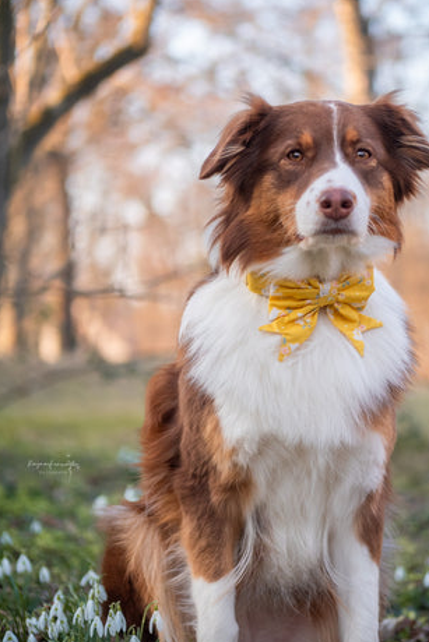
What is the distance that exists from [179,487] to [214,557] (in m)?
0.29

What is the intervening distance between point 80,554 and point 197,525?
6.43 ft

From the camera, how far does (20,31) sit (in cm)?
717

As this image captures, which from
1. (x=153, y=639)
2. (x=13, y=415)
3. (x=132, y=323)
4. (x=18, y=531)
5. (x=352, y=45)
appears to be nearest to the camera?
(x=153, y=639)

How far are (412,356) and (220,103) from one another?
11313 mm

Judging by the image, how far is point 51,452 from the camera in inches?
301

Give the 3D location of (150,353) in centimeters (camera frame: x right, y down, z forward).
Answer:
(-69, 35, 839)

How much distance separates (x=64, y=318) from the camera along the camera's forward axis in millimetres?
18393

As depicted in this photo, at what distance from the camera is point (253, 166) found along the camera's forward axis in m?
2.99

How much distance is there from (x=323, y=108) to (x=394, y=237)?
1.86 ft

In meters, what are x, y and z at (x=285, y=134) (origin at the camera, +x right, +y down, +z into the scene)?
(0.27, -0.70, 2.91)

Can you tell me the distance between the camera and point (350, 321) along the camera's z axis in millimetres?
2838

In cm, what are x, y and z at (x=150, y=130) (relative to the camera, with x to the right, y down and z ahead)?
(-133, -394, 1617)

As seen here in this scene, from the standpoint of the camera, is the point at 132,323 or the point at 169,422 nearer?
the point at 169,422

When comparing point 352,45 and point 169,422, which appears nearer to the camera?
point 169,422

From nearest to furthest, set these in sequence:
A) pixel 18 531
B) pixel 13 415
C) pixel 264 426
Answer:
pixel 264 426 → pixel 18 531 → pixel 13 415

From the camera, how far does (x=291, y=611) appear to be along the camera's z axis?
3051 millimetres

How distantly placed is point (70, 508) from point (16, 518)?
58 cm

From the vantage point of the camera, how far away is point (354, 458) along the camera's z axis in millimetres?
2721

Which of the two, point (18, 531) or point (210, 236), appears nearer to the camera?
point (210, 236)

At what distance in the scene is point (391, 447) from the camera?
288 centimetres

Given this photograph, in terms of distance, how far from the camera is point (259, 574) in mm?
2916

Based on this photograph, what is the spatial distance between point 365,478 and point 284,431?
358 mm
